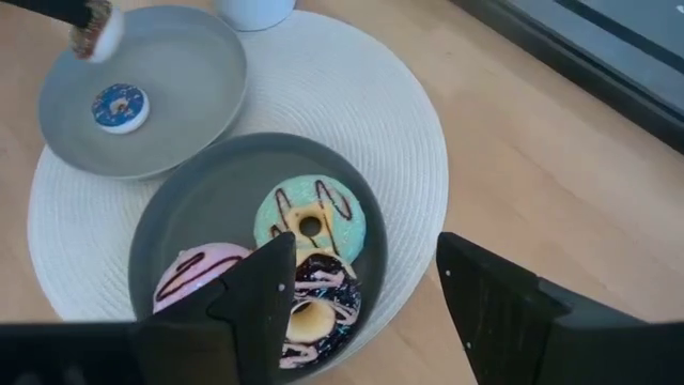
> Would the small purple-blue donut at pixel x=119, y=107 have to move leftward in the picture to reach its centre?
no
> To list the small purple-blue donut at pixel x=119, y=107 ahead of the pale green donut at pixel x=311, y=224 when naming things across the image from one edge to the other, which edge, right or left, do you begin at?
left
